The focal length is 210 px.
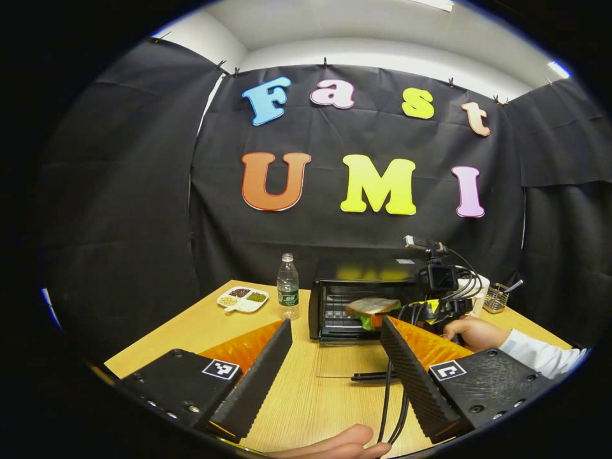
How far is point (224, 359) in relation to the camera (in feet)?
0.28

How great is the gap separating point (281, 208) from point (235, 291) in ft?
1.40

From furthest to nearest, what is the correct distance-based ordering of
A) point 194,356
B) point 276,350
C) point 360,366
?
point 360,366, point 276,350, point 194,356

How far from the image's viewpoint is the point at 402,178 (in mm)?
794

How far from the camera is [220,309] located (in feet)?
1.83

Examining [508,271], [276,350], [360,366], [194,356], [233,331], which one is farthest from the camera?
[508,271]

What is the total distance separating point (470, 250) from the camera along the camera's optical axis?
720 mm

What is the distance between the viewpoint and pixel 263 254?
2.881 feet

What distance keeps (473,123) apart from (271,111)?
108.9 centimetres

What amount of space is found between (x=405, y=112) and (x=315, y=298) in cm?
103.9

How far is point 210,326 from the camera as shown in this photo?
0.46 meters

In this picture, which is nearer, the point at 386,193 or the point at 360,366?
the point at 360,366

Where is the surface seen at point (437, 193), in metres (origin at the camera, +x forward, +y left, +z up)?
(0.770, -0.587, 0.193)

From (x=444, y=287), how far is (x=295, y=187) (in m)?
0.71

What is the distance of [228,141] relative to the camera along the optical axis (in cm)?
85.4

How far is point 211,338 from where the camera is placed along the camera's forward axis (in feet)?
1.33

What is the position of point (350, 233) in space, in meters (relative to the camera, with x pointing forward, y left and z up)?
(0.828, -0.185, -0.019)

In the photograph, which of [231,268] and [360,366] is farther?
[231,268]

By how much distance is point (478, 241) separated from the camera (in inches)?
27.77

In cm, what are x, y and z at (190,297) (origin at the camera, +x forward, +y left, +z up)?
(84.5, 59.2, -36.8)

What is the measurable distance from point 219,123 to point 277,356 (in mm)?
1105

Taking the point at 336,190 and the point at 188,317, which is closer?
the point at 188,317

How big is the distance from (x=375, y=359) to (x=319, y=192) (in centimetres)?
71.0
